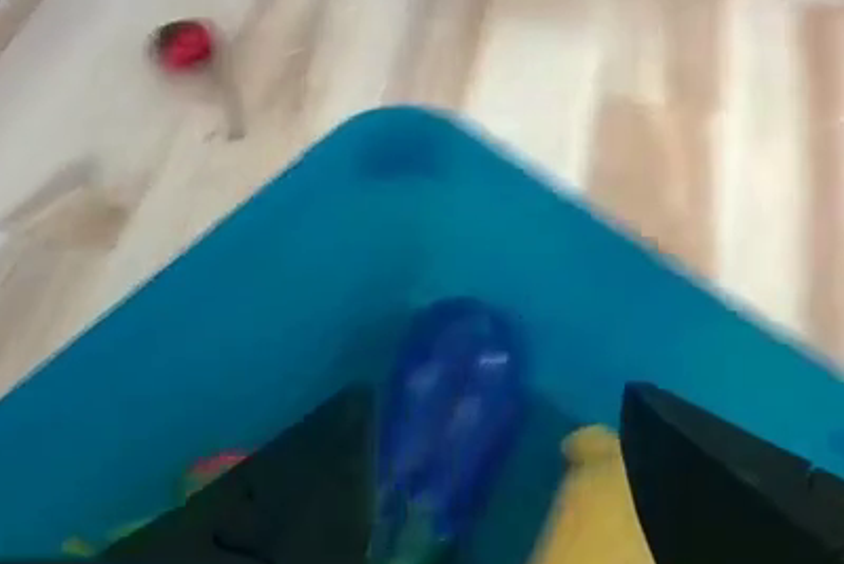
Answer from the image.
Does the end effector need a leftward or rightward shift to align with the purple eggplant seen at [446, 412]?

Left.

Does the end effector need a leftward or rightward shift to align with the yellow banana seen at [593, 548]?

Right.

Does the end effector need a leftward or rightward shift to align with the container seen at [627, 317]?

Right.

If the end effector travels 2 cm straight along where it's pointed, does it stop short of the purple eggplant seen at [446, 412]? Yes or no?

Yes.

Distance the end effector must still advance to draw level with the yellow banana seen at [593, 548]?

Around 14 mm.

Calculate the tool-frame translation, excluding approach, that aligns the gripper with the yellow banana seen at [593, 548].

18 mm to the right; 39 mm down.

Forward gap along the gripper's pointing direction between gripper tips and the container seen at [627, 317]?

Around 33 mm.

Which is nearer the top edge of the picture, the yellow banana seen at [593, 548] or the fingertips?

The fingertips.

